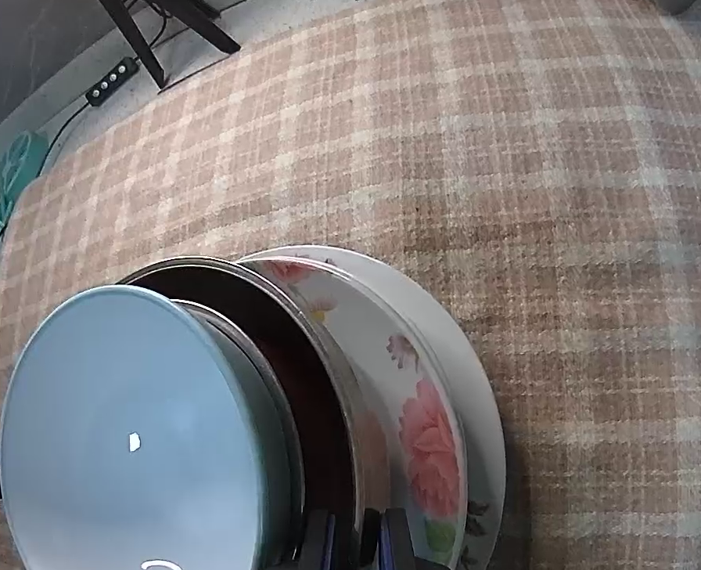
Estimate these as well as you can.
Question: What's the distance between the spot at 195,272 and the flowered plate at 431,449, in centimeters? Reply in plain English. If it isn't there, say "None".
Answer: I'd say 9.5 centimetres.

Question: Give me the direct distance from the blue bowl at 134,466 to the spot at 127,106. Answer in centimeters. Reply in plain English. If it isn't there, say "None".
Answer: roughly 44.2 centimetres

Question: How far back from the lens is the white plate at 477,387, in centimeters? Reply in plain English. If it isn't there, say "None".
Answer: 17.2 centimetres, roughly.

